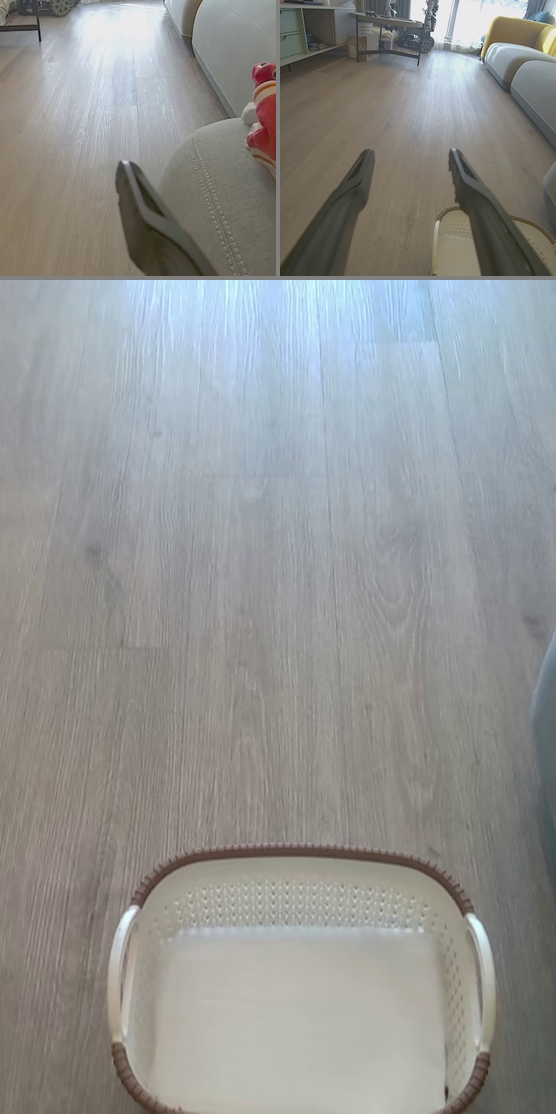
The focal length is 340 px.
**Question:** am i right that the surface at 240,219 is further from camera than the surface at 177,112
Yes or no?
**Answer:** No

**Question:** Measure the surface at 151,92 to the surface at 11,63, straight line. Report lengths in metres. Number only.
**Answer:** 0.94

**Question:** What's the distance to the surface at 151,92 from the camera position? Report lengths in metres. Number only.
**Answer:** 1.51

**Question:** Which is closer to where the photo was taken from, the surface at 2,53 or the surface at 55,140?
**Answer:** surface at 55,140

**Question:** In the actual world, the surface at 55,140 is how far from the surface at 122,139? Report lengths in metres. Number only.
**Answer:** 0.23

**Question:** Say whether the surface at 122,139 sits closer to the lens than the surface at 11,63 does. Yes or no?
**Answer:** Yes

